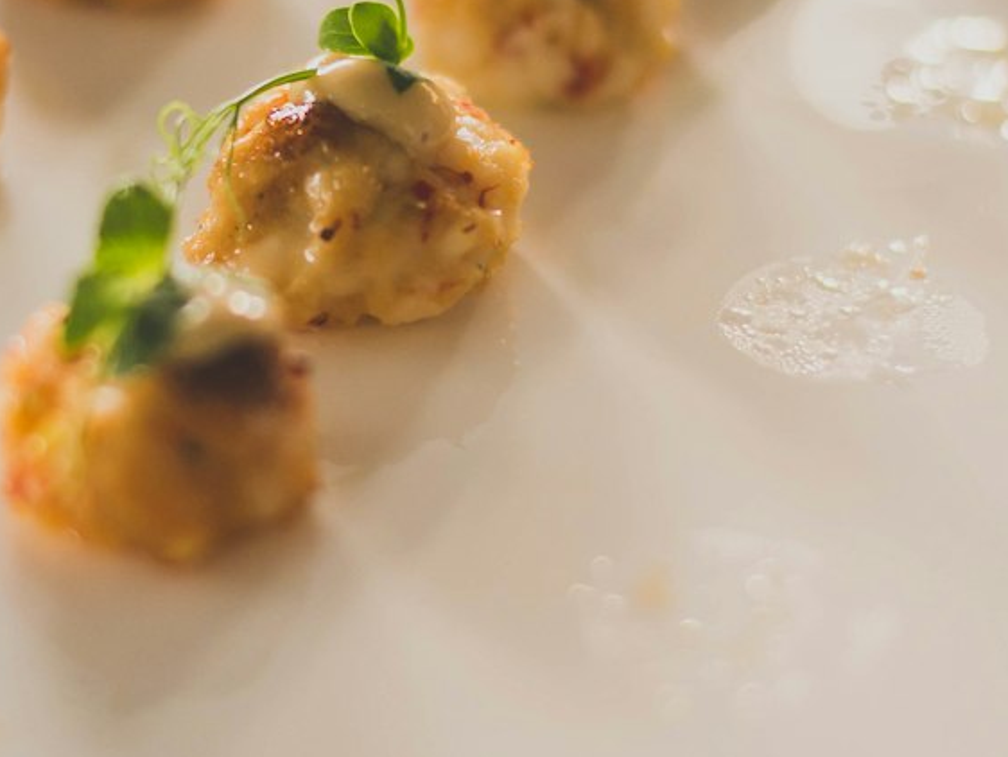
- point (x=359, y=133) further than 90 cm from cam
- no
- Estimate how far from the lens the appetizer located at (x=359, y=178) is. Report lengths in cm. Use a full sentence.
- By my estimate, the appetizer located at (x=359, y=178) is 46.8 cm from the camera.
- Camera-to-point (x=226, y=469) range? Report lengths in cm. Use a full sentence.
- Measured from the camera, point (x=226, y=469) is 42.9 cm away.
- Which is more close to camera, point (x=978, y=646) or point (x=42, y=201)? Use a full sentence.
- Between point (x=978, y=646) and point (x=42, y=201), the one more in the foreground is point (x=978, y=646).
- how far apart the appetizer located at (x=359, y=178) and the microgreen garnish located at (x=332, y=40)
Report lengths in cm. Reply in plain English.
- Straight-line distance, the appetizer located at (x=359, y=178) to the microgreen garnish located at (x=332, y=40): 2.3 cm.
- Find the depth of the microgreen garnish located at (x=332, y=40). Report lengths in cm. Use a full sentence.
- The distance between the lens and the microgreen garnish located at (x=332, y=40) is 48.4 cm.
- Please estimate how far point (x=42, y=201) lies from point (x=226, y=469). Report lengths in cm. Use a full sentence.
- Point (x=42, y=201) and point (x=226, y=469) sit about 7.4 cm from each other.
